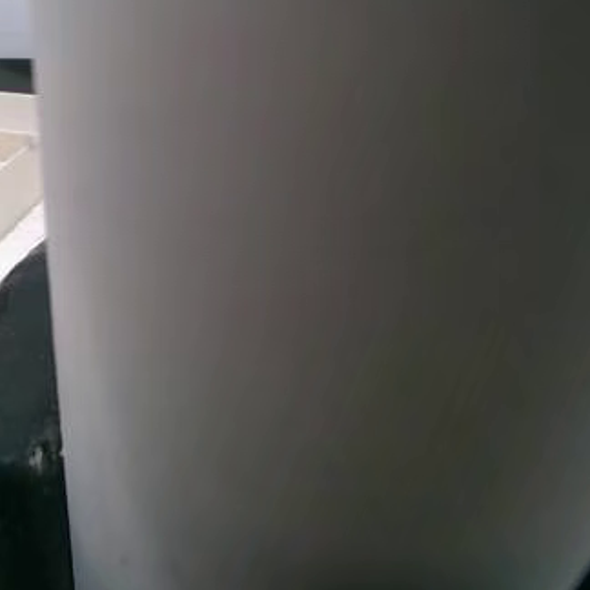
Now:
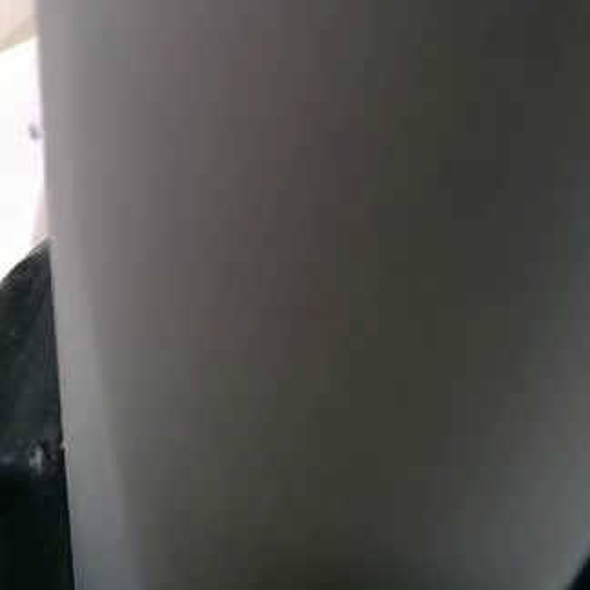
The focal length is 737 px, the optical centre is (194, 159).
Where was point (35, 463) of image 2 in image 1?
on the gripper
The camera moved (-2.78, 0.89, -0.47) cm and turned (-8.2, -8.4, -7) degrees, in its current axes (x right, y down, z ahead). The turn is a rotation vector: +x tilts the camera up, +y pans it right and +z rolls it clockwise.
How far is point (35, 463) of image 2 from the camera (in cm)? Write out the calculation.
Same point in image 1: it moves with the camera, so can't triangulate
Estimated depth: about 5.8 cm
